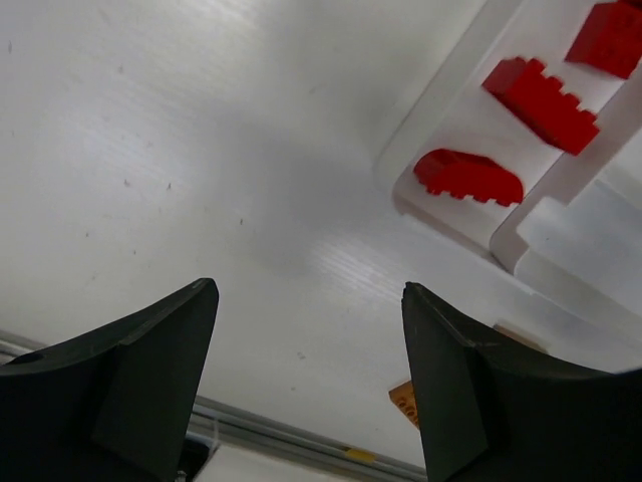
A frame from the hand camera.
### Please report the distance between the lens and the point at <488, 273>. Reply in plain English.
The z-distance from the camera to the point at <488, 273> is 30.7 cm.

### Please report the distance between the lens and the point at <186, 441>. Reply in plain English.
The z-distance from the camera to the point at <186, 441> is 37.3 cm.

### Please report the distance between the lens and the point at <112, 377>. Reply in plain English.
The z-distance from the camera to the point at <112, 377> is 7.9 cm.

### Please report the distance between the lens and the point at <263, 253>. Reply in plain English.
The z-distance from the camera to the point at <263, 253> is 28.3 cm.

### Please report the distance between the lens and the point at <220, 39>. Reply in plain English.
The z-distance from the camera to the point at <220, 39> is 21.6 cm.

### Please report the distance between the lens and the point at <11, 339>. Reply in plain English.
The z-distance from the camera to the point at <11, 339> is 30.4 cm.

